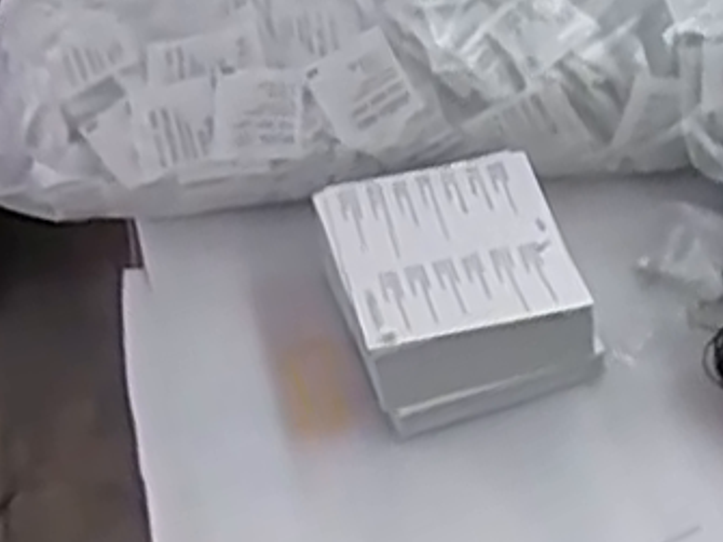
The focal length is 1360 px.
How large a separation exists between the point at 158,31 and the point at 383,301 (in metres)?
0.19

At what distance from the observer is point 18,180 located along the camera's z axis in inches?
25.18

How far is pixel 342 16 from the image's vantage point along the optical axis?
2.031ft

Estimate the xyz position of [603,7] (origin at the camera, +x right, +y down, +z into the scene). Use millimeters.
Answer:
(111, -121, 615)

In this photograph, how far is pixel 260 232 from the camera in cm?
64.3

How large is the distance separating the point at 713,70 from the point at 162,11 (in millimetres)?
261

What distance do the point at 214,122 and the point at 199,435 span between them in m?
0.14

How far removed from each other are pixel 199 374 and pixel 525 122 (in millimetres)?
182

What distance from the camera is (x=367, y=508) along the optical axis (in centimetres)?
52.9

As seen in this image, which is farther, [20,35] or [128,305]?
[20,35]

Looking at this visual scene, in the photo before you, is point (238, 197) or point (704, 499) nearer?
point (704, 499)

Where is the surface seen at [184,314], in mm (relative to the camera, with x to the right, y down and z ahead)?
(-77, 19, 606)

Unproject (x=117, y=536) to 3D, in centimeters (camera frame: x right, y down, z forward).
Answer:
(-25.8, 28.1, 149.1)

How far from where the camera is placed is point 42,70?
640 mm

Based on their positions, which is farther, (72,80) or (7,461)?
(7,461)

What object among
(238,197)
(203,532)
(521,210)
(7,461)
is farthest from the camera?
(7,461)

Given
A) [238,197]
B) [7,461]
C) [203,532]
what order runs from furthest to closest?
1. [7,461]
2. [238,197]
3. [203,532]

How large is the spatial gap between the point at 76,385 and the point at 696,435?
124.6cm

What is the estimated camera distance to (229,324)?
59.7 cm

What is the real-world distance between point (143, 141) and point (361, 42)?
10.7 centimetres

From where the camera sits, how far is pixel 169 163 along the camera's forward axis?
0.61m

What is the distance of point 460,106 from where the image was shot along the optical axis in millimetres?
600

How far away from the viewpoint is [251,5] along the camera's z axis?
2.097 feet
